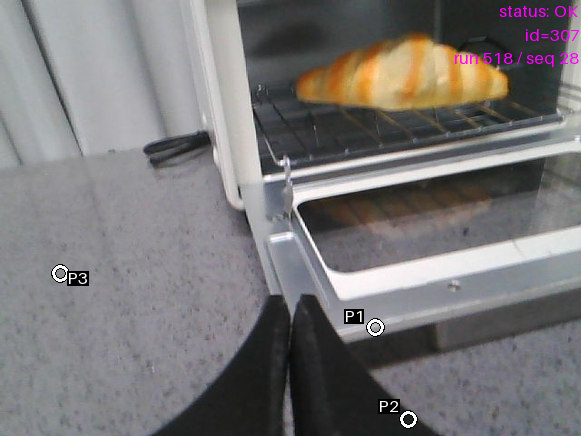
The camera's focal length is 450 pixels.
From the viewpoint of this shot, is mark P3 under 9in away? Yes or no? no
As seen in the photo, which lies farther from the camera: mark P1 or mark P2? mark P1
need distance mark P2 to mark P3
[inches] 12.8in
